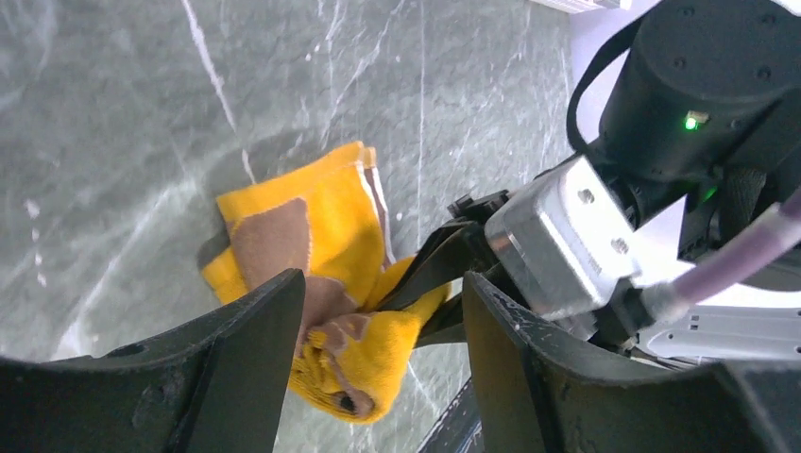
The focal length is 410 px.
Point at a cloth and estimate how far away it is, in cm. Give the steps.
Position in the image: (307, 219)
Opposite edges: (271, 180), (392, 404)
Apparent size = sqrt((392 - 271)^2 + (404 - 180)^2) = 255 px
Actual size: about 14.1 cm
Depth = focal length * actual size / apparent size = 410 * 14.1 / 255 = 22.7 cm
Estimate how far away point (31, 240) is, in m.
0.17
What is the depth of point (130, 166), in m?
0.20
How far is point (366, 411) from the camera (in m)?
0.22
